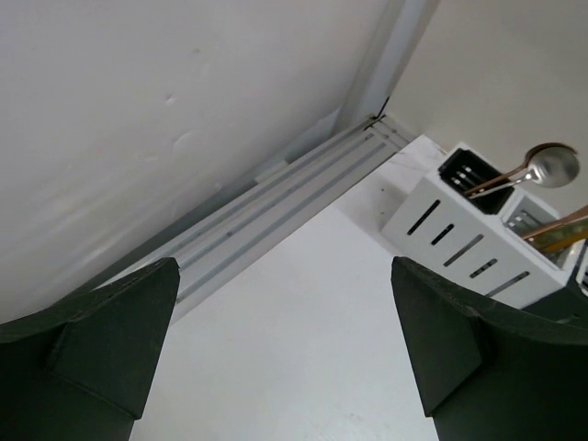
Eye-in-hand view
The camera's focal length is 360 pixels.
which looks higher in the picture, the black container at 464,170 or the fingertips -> the black container at 464,170
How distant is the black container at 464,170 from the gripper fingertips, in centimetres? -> 41.4 cm
